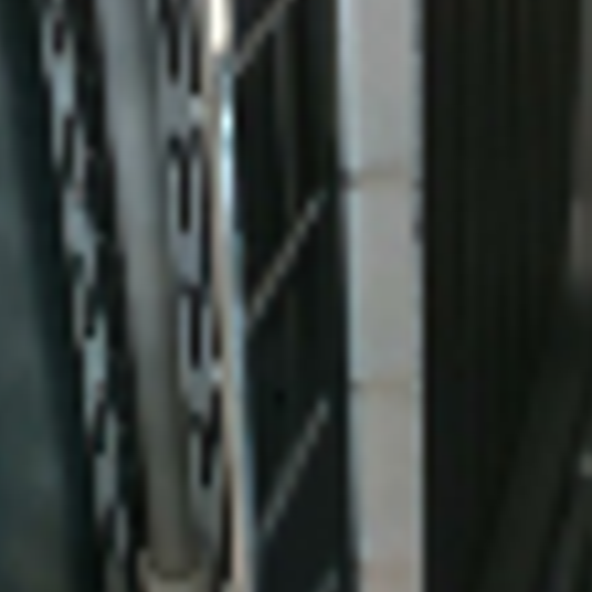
Q: what depth is point [121, 195] at
[1] 13.2 centimeters [2] 26.4 centimeters [3] 6.6 centimeters
A: [2]
Q: How much distance separates the camera from point [385, 502]?
[1] 10.2 centimeters [2] 18.9 centimeters [3] 34.8 centimeters
A: [2]
Q: Is point [396, 502] located more distant from the camera compared to point [132, 216]?
[1] Yes [2] No
A: [2]
Q: I'd like the distance from the camera to point [195, 491].
[1] 20.1 centimeters [2] 28.4 centimeters [3] 40.1 centimeters [4] 56.7 centimeters
A: [2]
